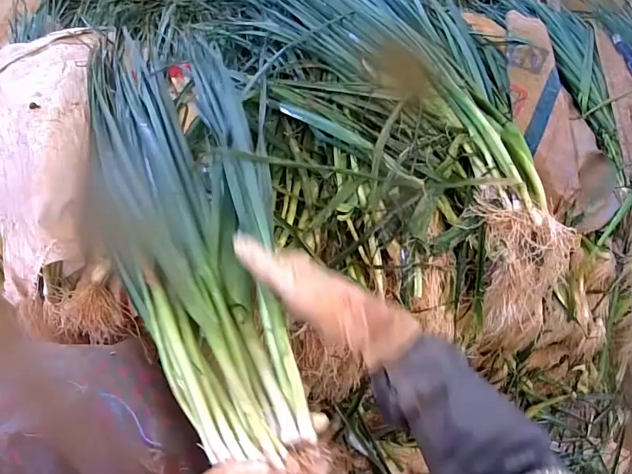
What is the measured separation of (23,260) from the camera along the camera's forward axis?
0.461 m

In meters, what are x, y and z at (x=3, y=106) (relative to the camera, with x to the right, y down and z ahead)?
(-0.493, -0.230, 0.555)

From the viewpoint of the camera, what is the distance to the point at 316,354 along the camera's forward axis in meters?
0.537

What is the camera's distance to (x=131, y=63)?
689 millimetres

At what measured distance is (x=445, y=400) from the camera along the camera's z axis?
0.337 m

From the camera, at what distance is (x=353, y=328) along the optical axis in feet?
1.244

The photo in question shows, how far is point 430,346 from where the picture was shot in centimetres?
35.7

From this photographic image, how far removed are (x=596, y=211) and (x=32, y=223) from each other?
0.840 meters

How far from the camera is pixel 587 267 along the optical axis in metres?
0.676

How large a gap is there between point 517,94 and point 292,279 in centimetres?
59.0

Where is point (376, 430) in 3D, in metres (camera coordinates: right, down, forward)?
(0.126, 0.359, 0.768)

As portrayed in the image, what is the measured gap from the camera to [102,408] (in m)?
0.320

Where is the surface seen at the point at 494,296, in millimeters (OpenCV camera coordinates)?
(248, 76, 564)

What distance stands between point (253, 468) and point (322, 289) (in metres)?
0.163

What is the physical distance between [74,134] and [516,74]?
30.32 inches

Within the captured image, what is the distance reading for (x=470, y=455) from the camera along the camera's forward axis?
30.6 centimetres

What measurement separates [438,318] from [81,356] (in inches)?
17.32

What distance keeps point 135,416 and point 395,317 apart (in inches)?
9.75
